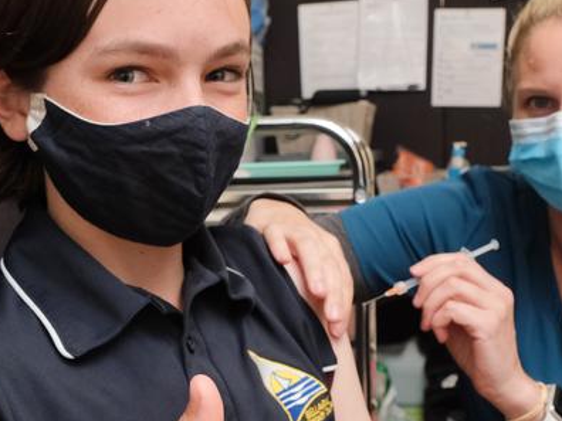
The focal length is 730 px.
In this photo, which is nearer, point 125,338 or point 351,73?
point 125,338

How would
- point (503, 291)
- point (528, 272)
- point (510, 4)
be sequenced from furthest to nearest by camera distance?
point (510, 4), point (528, 272), point (503, 291)

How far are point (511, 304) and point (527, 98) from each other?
17.5 inches

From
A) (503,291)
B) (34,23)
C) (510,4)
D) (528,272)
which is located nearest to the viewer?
(34,23)

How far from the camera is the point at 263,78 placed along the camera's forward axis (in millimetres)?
2976

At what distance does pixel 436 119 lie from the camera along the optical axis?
2.85 meters

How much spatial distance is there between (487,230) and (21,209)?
849 mm

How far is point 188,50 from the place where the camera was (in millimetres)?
721

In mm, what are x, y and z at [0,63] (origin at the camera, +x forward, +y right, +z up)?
(778, -292, 154)

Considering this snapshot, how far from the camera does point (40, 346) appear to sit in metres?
0.69

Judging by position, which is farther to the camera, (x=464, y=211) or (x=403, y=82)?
(x=403, y=82)

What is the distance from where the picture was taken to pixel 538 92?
127 centimetres

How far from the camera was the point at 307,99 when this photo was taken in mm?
2872

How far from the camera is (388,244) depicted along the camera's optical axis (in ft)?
4.47

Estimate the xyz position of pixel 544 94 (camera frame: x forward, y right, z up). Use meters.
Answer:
(1.27, 0.47, 0.21)

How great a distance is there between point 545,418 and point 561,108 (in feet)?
1.78

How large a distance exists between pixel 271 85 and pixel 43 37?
2294mm

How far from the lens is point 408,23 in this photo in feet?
9.31

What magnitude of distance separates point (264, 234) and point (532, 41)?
62 centimetres

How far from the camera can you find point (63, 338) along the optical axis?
2.31 feet

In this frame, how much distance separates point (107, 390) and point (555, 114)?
907 mm

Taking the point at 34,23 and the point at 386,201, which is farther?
the point at 386,201

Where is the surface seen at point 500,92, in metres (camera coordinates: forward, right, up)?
(2.78, 0.85, 0.46)
